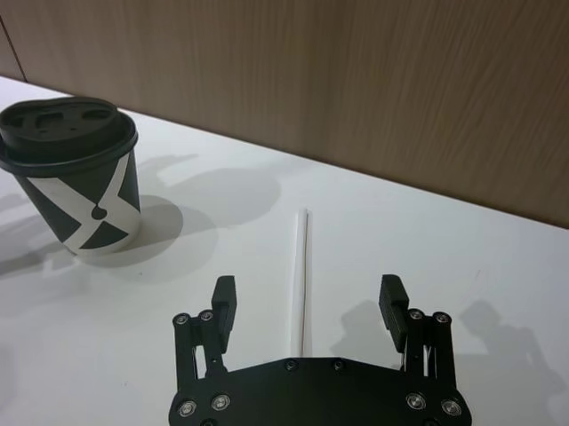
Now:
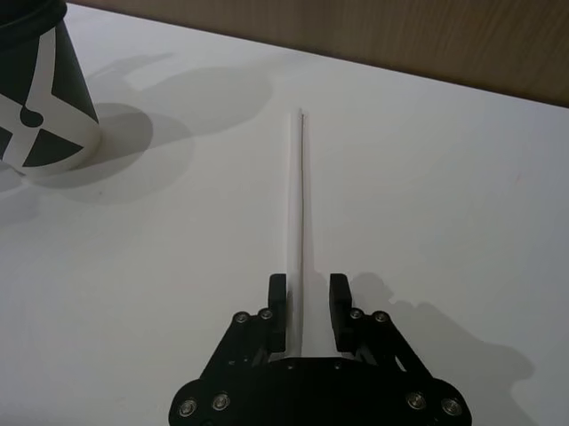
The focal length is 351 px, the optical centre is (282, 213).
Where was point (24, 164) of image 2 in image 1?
[81, 247]
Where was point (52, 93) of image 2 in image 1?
[118, 195]
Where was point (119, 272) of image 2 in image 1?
[155, 342]
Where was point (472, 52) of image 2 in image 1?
[439, 168]
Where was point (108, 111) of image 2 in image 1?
[146, 202]
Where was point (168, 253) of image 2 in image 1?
hidden
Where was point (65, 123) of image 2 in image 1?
[120, 216]
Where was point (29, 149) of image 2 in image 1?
[89, 236]
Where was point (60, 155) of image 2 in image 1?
[110, 240]
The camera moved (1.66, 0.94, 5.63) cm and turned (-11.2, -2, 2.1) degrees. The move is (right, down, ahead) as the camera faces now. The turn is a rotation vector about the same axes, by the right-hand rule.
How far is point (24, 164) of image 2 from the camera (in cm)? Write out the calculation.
Match in image 1: (81, 247)
Lens distortion: small
With the camera's turn undone = (81, 247) rotated by (11.2, 2, -2.1) degrees = (97, 185)
Disparity in x = 97 - 24 = 73 px
Pixels from centre = 97 - 282 = -185 px
Depth = (focal length * move right - pixels from centre * move ahead) / disparity = (351 * 1.66 - (-185) * 5.63) / 73 = (582.66 - (-1041.55)) / 73 = 1624.21 / 73 = 22.2 cm
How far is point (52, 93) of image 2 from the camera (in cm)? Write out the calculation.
Match in image 1: (118, 195)
Lens distortion: small
With the camera's turn undone = (118, 195) rotated by (11.2, 2, -2.1) degrees = (127, 131)
Disparity in x = 127 - 52 = 75 px
Pixels from centre = 127 - 282 = -155 px
Depth = (focal length * move right - pixels from centre * move ahead) / disparity = (351 * 1.66 - (-155) * 5.63) / 75 = (582.66 - (-872.65)) / 75 = 1455.31 / 75 = 19.4 cm
